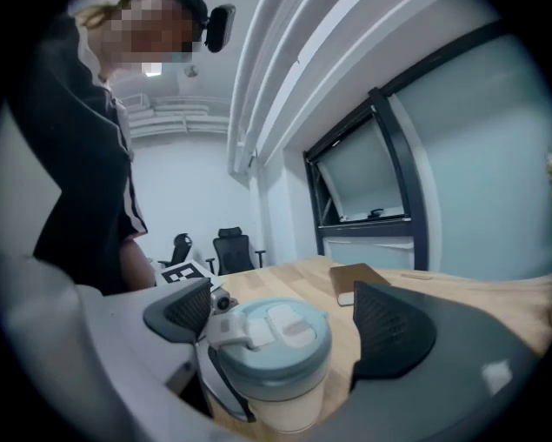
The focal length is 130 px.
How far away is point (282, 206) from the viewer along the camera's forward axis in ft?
4.76

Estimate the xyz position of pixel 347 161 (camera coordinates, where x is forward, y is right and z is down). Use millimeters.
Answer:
(1068, 663, -555)

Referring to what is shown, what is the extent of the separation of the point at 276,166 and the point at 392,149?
1180mm

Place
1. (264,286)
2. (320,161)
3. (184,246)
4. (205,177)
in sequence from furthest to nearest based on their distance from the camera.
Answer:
(205,177) → (184,246) → (320,161) → (264,286)

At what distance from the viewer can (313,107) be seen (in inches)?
29.90

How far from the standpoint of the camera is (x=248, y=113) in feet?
6.41

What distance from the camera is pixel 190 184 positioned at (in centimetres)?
189.6

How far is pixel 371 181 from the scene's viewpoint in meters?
0.93

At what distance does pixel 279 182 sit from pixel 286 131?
1.829 feet

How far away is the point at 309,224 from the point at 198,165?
2.03m

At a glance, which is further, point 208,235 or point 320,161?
point 208,235

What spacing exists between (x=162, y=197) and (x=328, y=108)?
245.1 centimetres

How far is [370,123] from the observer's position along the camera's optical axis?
69.8cm

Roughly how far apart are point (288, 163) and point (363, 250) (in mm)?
1092

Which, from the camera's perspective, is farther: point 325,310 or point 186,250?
point 186,250

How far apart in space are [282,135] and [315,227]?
3.555 ft

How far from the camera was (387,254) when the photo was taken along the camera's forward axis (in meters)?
0.73

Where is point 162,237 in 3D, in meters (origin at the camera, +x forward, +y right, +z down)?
(1.666, -1.764, 0.268)

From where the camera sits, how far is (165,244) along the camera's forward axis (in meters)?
1.68

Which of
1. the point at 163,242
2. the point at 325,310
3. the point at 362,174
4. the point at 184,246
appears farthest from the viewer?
the point at 163,242

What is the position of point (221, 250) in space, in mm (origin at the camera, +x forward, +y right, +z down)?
(1750, -769, 410)

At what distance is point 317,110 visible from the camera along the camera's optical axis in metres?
0.77
